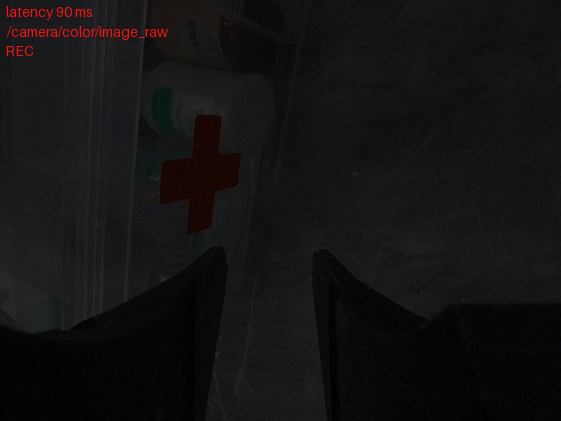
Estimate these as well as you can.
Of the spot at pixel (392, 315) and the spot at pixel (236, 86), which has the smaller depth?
The spot at pixel (392, 315).
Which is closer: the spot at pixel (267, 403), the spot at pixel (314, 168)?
The spot at pixel (314, 168).
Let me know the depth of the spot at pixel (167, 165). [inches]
6 inches.
